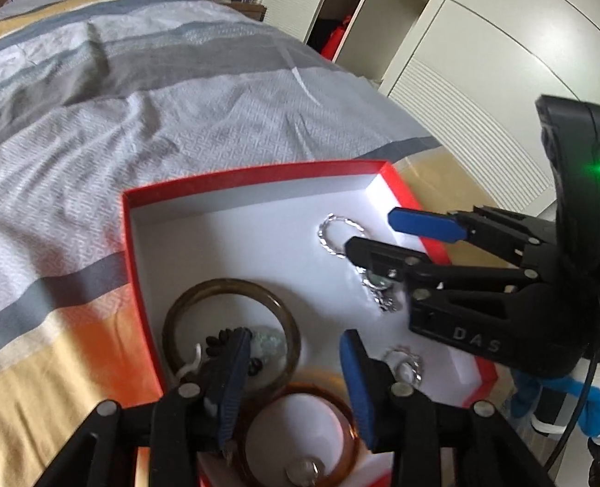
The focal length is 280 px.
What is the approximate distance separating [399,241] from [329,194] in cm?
7.2

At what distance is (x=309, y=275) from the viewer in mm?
190

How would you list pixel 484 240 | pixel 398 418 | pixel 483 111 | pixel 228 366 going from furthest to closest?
1. pixel 483 111
2. pixel 484 240
3. pixel 228 366
4. pixel 398 418

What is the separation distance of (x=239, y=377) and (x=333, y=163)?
0.160 m

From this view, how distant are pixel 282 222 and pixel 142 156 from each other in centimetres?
12.3

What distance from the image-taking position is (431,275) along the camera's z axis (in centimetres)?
11.8

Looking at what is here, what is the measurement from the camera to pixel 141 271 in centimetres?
13.5

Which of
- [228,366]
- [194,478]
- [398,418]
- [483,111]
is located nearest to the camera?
[194,478]

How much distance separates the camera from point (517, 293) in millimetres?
92

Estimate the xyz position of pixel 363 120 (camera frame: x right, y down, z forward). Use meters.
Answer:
(0.078, -0.152, 0.320)

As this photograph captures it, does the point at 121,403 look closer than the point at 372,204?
Yes

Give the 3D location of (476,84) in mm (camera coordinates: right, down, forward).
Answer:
(606, -562, 724)

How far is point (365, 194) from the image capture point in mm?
250

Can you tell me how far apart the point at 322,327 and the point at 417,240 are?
0.108 m

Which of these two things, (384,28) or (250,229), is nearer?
(250,229)

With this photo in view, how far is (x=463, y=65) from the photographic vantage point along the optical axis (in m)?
0.722

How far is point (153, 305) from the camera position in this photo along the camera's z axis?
14.5cm

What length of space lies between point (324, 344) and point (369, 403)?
0.325 feet

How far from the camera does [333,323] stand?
17.9 cm

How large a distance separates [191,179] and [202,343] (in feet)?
0.312

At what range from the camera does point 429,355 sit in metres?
0.191

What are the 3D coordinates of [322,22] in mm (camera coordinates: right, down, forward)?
(117, -1126, 1111)
